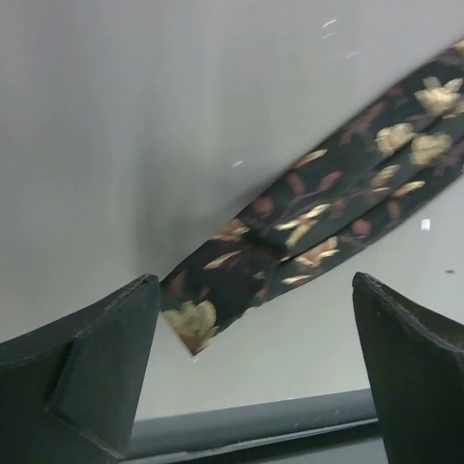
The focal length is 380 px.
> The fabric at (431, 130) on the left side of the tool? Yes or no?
No.
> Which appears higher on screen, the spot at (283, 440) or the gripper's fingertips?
The gripper's fingertips.
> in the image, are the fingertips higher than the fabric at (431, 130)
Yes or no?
No.
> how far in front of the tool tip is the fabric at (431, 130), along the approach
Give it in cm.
12.6 cm.
